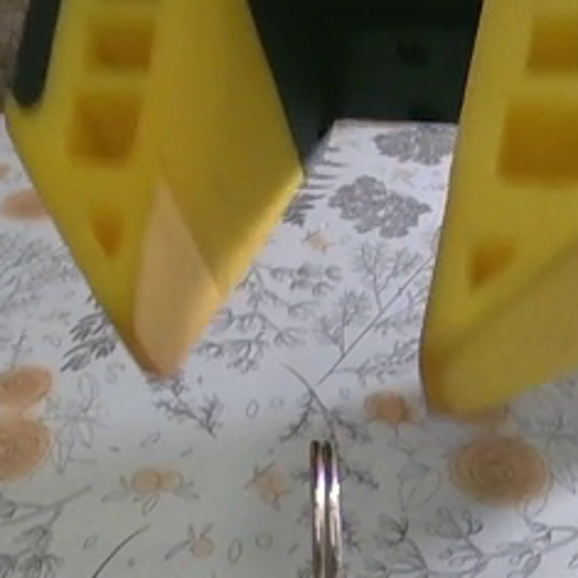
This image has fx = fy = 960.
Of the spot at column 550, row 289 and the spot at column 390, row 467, the spot at column 550, row 289 is higher.
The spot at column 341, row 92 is 20.3 cm above the work surface.
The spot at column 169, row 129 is 22.0 cm above the work surface.
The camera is 27.0 cm above the work surface.
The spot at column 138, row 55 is 22.5 cm above the work surface.
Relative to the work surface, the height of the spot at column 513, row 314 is 21.1 cm.
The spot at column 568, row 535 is 0.0 cm above the work surface.
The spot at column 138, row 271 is 20.8 cm above the work surface.
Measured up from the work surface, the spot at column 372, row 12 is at 21.9 cm.
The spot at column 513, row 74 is 23.0 cm above the work surface.
